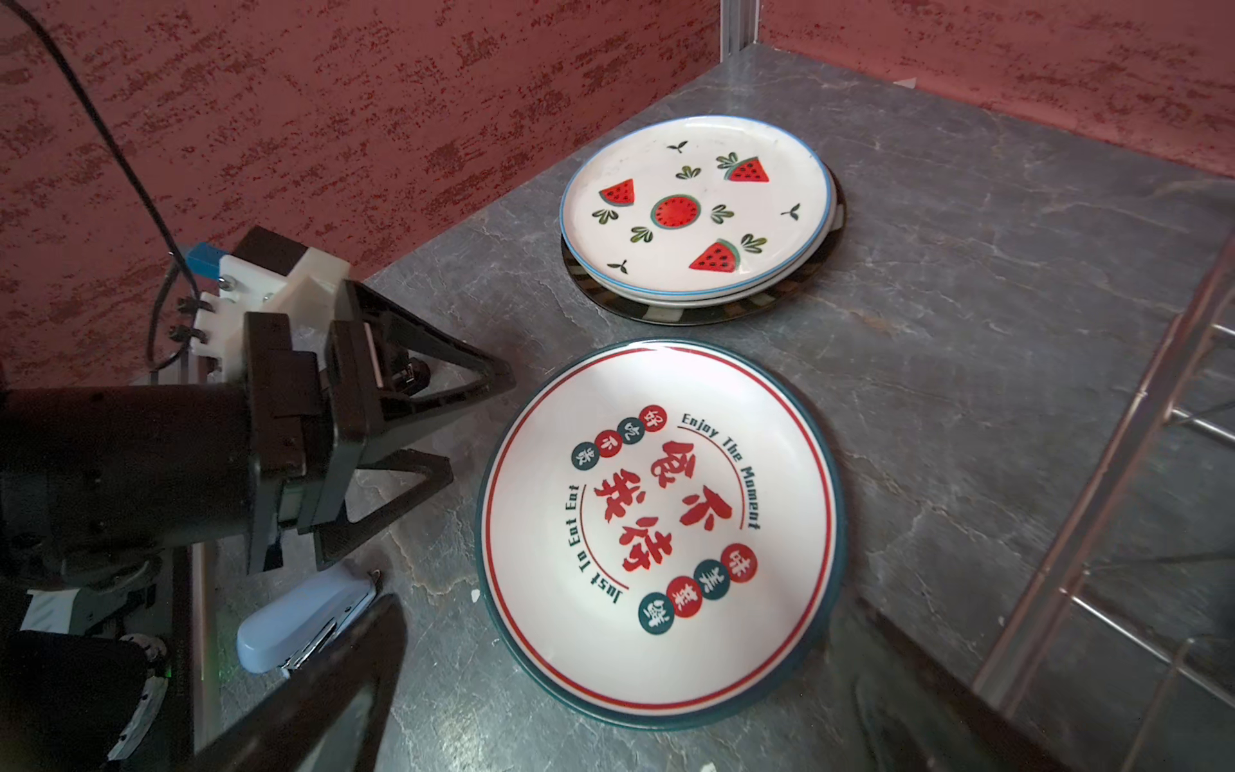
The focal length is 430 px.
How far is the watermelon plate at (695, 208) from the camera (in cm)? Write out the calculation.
True span ≈ 3.8 cm
Opposite edges: (651, 212), (699, 212)
Span in pixels = 699 - 651 = 48 px
Depth = focal length * true span / span in pixels = 430 * 3.8 / 48 = 34.0 cm
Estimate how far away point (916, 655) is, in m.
0.072
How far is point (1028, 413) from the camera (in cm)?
24.3
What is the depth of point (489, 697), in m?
0.223
